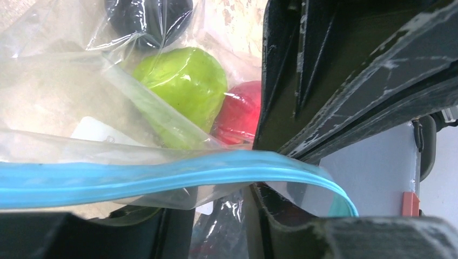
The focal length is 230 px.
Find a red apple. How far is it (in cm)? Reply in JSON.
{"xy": [236, 122], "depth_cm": 18.5}
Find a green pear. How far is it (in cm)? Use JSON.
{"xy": [182, 74], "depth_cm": 16.2}
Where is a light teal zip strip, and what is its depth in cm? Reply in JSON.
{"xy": [258, 164], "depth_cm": 8.2}
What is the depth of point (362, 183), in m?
0.432
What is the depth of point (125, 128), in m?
0.183
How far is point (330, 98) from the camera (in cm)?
7.1
